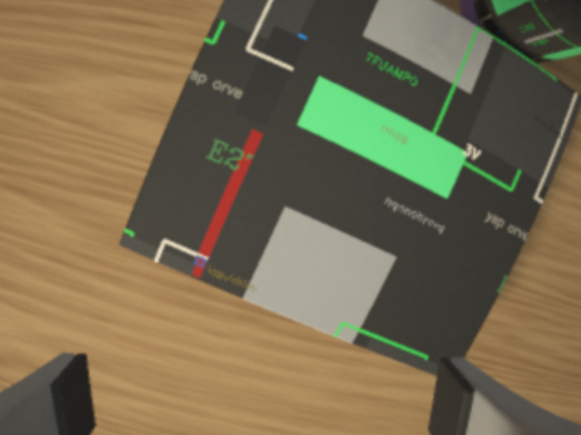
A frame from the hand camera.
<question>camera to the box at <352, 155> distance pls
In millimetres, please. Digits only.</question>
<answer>180</answer>
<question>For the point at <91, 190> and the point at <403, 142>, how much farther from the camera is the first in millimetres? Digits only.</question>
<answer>29</answer>
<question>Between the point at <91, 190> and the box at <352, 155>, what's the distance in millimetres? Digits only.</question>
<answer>117</answer>
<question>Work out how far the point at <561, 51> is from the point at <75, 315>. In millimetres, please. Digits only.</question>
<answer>247</answer>
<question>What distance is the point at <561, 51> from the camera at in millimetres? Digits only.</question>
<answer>168</answer>
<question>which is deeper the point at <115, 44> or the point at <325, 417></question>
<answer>point at <325, 417></answer>
